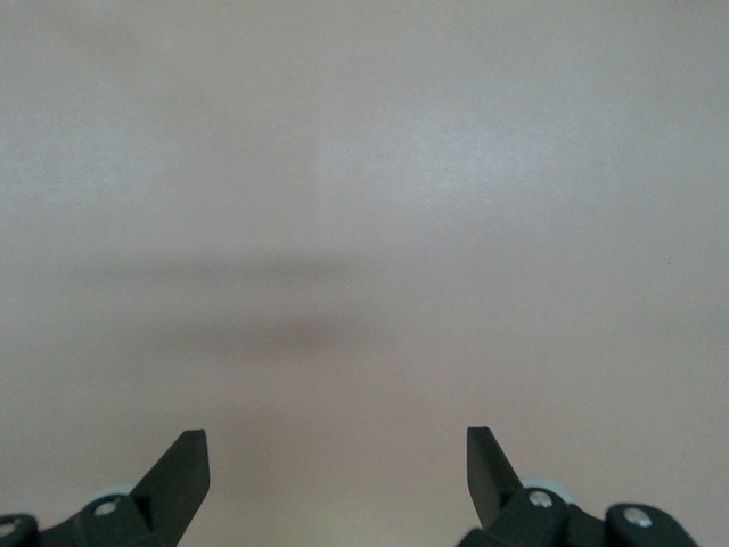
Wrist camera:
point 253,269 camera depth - 24.0in.
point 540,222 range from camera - 23.1in.
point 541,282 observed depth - 23.6in.
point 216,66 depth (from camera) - 22.2in.
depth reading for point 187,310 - 24.5in.
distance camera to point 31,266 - 24.3in.
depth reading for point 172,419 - 25.7in.
